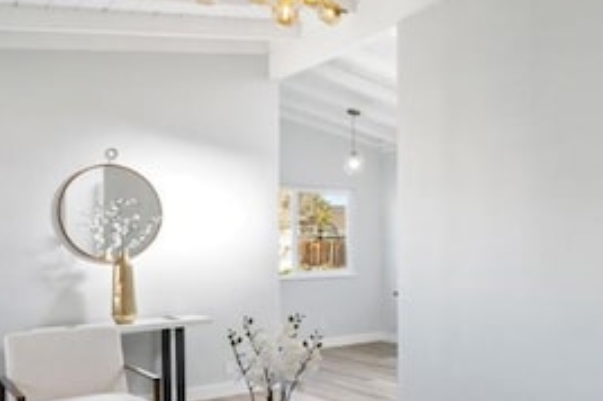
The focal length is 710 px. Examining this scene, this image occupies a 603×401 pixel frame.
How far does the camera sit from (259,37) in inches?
220

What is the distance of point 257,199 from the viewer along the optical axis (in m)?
6.29

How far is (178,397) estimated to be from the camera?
216 inches

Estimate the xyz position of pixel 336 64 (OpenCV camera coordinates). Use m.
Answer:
(0.34, -1.19, 6.39)

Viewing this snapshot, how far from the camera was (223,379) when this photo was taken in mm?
6111

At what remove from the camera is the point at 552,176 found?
352 cm

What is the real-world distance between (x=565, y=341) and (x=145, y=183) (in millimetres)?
3598

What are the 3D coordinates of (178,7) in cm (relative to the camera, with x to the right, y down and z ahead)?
(-79, -128, 507)

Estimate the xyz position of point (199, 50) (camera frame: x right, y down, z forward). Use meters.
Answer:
(-0.79, -1.21, 6.11)

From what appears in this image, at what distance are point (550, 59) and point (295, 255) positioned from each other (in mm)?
5478

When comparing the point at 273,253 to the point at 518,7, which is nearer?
the point at 518,7

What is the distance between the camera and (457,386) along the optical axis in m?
4.13

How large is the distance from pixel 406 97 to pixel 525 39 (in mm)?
1095

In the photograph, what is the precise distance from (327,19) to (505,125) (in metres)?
1.36

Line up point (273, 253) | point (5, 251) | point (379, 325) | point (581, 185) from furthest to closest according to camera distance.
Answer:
point (379, 325)
point (273, 253)
point (5, 251)
point (581, 185)

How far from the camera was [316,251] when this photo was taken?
880 cm

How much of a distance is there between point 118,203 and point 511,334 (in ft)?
10.8

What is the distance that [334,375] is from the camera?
6.75 m

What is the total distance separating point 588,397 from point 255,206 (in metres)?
3.61

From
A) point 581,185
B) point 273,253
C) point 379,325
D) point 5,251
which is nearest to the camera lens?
point 581,185

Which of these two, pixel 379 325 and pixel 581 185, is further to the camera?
pixel 379 325

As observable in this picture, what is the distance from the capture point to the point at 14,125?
5444 millimetres
